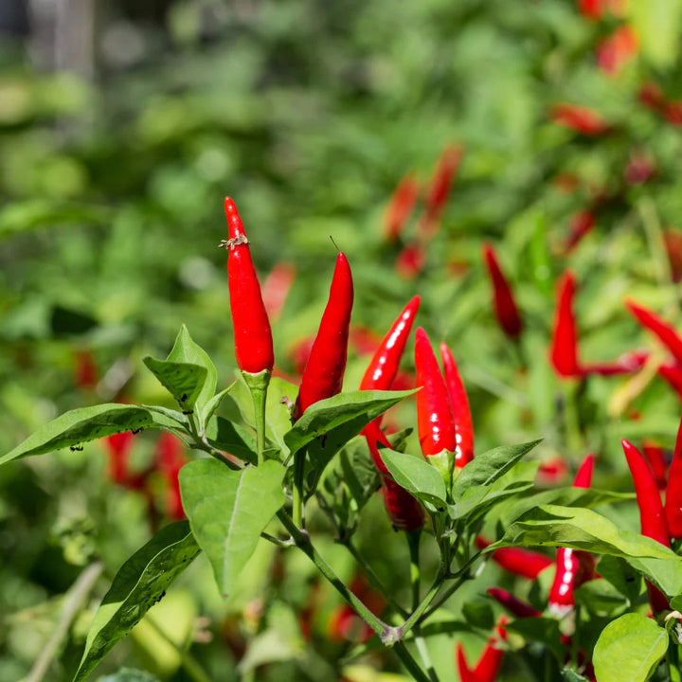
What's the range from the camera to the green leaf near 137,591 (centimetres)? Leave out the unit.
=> 35.8
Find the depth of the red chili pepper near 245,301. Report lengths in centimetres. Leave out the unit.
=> 39.2
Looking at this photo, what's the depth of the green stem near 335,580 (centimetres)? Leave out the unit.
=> 37.7
